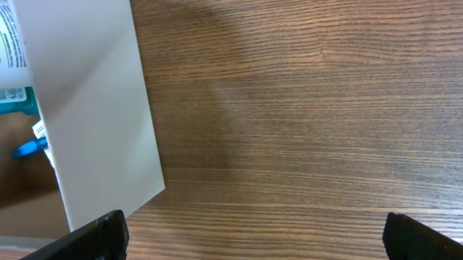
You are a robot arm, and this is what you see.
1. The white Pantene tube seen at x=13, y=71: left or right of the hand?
Looks like left.
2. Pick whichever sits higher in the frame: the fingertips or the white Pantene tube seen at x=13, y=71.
The white Pantene tube seen at x=13, y=71 is higher in the frame.
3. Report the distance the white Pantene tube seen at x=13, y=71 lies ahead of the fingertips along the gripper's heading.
Approximately 8.4 centimeters.
